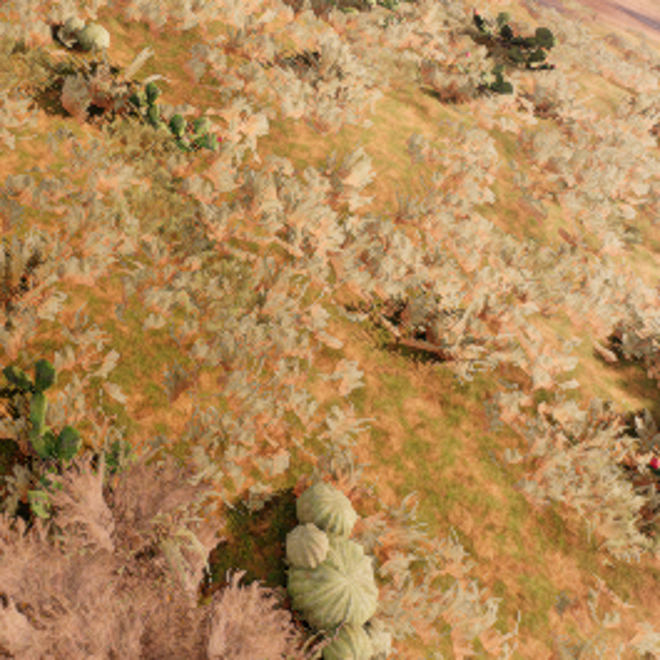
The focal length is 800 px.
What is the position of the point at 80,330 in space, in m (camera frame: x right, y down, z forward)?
(-1.28, -0.01, 3.96)

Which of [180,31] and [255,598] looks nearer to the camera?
[255,598]

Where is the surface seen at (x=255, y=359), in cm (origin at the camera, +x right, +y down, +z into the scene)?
(-42, 13, 431)

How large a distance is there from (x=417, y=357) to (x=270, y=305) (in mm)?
1001

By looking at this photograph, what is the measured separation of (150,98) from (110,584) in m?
3.19

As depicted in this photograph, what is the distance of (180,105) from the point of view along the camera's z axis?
18.0 feet

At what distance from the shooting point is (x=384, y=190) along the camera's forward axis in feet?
19.6

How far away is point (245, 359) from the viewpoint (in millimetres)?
4303

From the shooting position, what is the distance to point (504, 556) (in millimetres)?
4452

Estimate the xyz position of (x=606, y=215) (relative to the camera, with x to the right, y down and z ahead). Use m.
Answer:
(2.16, -0.99, 6.88)

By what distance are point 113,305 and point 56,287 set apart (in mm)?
351

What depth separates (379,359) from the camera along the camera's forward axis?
4894 millimetres

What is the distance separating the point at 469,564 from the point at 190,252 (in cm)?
214

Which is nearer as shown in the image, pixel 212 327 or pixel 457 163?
pixel 212 327

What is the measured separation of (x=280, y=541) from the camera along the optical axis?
386cm

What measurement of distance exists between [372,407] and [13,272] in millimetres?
2077

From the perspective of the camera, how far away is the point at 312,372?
4.58m

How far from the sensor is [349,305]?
510cm

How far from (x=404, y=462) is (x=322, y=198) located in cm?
192

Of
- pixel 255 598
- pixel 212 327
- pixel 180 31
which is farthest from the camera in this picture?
pixel 180 31

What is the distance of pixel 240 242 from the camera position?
4.98 metres

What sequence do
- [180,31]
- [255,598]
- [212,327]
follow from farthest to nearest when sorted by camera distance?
[180,31], [212,327], [255,598]

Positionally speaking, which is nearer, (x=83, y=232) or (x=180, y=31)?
(x=83, y=232)
